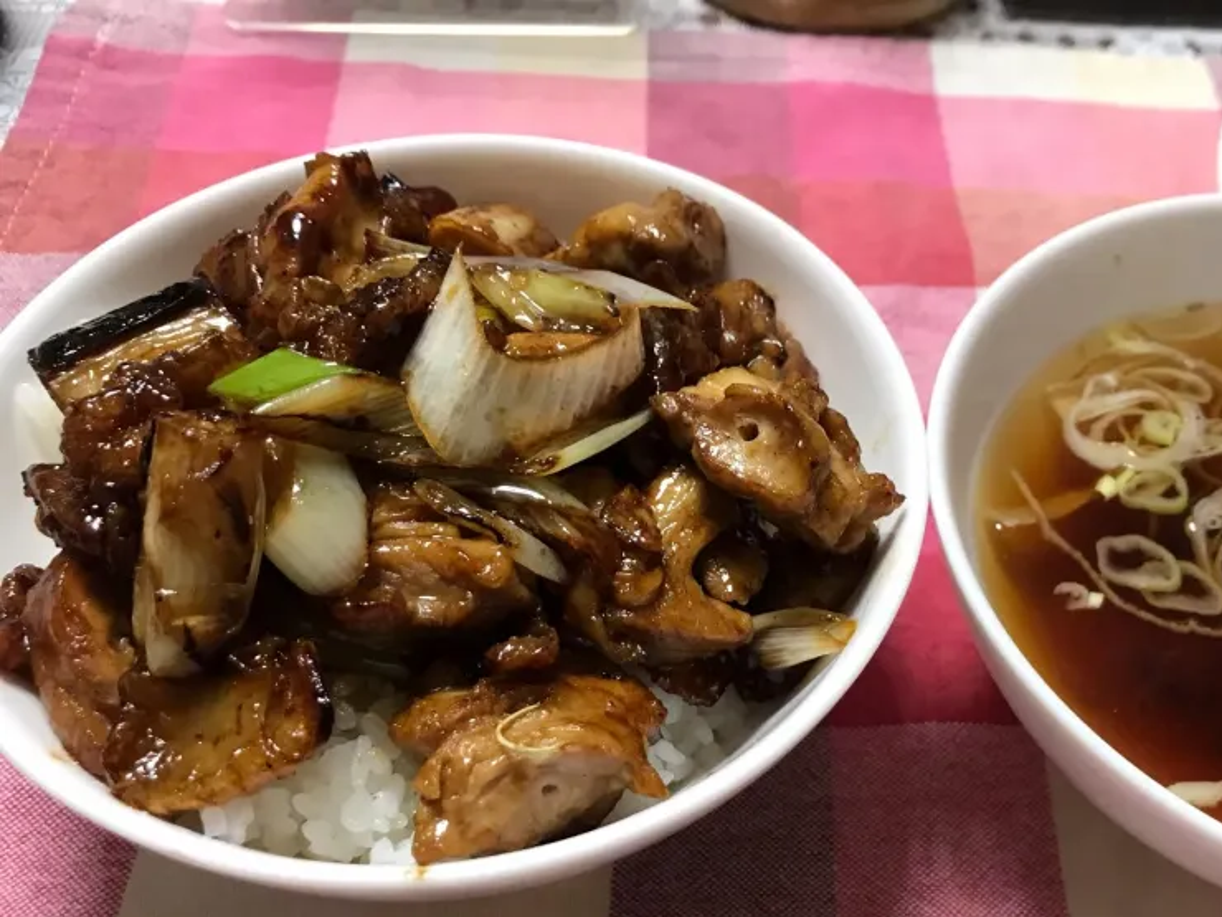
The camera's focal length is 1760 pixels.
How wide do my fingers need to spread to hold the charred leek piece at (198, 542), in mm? Best guess: 18 mm.
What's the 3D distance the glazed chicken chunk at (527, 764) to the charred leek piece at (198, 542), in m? Around 0.061 m, point to point.
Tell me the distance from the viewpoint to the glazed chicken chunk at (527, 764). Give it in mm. Estimated at 270 mm.
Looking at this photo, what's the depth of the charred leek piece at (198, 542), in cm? Roughly 26.9 cm from the viewpoint.
